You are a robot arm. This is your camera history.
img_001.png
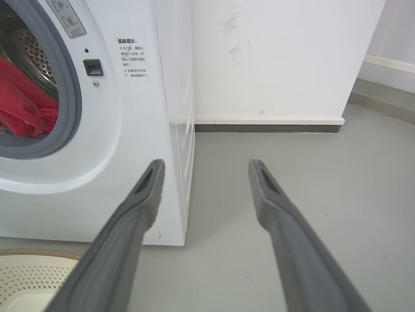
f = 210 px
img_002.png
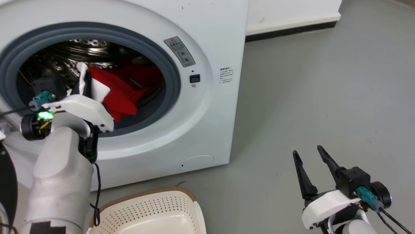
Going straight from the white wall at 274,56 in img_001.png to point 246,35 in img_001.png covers 13.7 centimeters.
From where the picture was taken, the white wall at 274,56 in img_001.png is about 80.6 centimeters away.
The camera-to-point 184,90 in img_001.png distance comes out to 51.9 centimeters.
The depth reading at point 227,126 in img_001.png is 100.7 centimeters.
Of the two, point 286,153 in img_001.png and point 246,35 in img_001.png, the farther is point 286,153 in img_001.png.
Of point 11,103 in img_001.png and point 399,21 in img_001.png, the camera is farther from point 399,21 in img_001.png.
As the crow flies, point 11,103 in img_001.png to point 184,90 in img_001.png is 33.5 centimeters.
